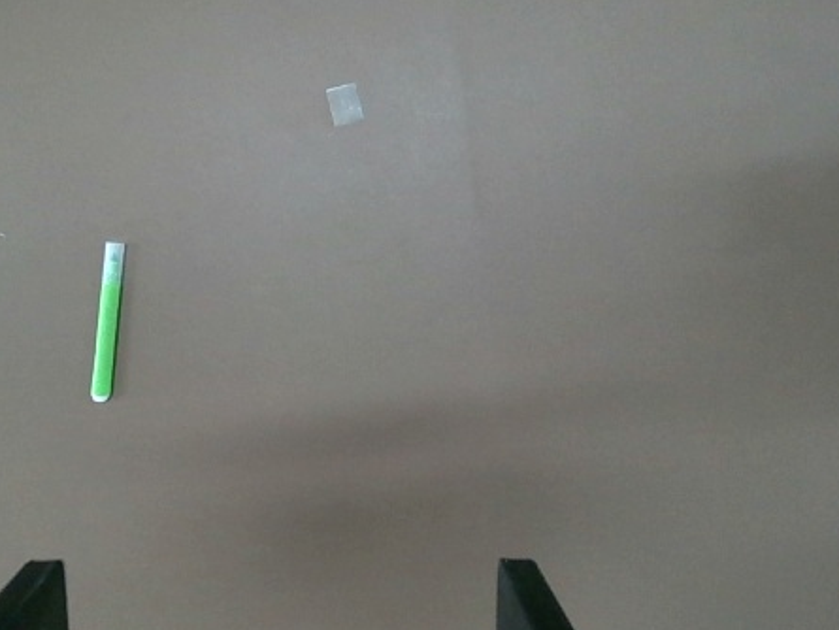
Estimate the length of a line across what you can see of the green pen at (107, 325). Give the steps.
Actual size ≈ 13.3 cm
Endpoints: (100, 401), (116, 242)
Apparent size = √((116 − 100)² + (401 − 242)²) = 160 px
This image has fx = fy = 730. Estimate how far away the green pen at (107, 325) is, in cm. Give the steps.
Depth = focal length × actual size ÷ apparent size = 730 × 13.3 ÷ 160 = 60.7 cm
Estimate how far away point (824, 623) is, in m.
0.576
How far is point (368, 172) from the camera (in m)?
0.580
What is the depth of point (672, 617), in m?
0.585
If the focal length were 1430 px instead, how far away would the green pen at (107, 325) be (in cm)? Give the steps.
Depth = focal length × actual size ÷ apparent size = 1430 × 13.3 ÷ 160 = 118.9 cm
